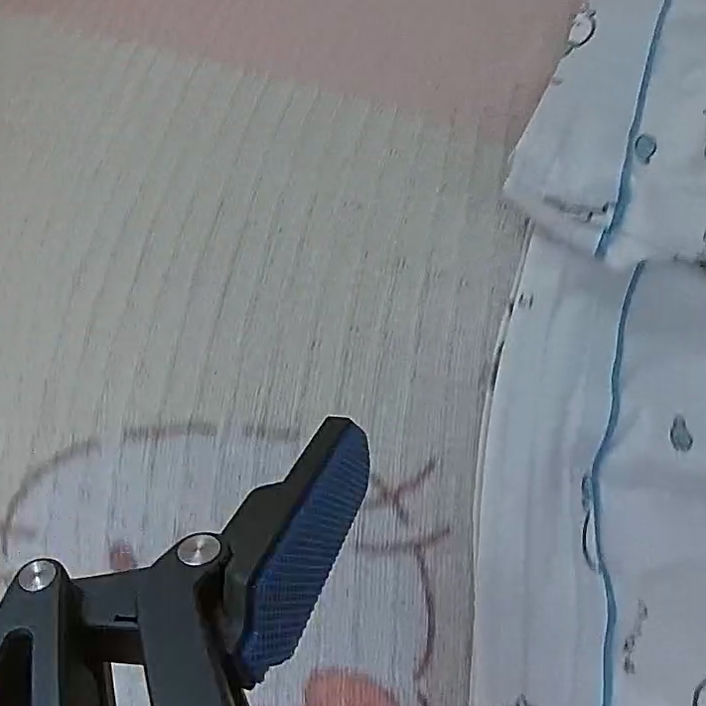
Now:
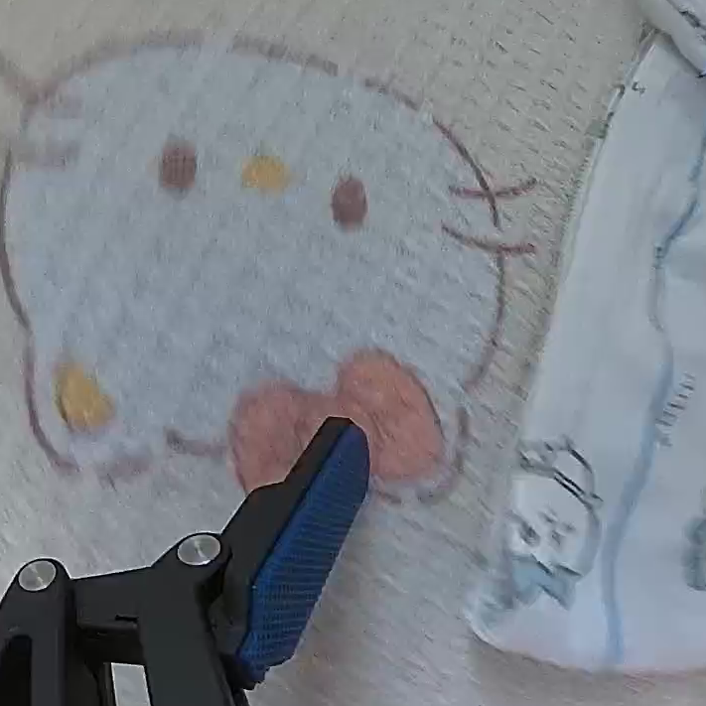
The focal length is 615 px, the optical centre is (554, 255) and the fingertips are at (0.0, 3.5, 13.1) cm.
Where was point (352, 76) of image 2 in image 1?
[230, 430]
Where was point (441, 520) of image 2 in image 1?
out of view
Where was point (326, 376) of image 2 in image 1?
[294, 697]
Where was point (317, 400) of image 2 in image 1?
out of view
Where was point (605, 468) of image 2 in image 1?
out of view
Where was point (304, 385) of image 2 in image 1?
out of view
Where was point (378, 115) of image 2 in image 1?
[264, 460]
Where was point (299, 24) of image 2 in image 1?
[169, 396]
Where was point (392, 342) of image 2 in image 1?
[340, 657]
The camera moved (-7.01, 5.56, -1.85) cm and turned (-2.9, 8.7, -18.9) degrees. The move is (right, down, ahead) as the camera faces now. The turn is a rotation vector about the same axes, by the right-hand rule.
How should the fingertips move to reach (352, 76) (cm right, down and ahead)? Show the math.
In image 1: (230, 430)
Lens distortion: too large to triangulate
Depth ≈ 15.8 cm
Right of the camera ≈ -5.6 cm
Down from the camera ≈ -4.9 cm
Offset = (right, down, depth) − fingertips = (-5.6, -4.9, 15.8) − (0.0, 3.5, 13.1) = (-5.6, -8.4, 2.7) cm
Between the fingers? no
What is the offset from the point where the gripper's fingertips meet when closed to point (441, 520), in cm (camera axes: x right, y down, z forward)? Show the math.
In image 1: out of view, so can't triangulate
Depth ≈ 14.2 cm
Right of the camera ≈ -2.8 cm
Down from the camera ≈ 6.6 cm
Offset = (right, down, depth) − fingertips = (-2.8, 6.6, 14.2) − (0.0, 3.5, 13.1) = (-2.8, 3.1, 1.1) cm
Between the fingers? no
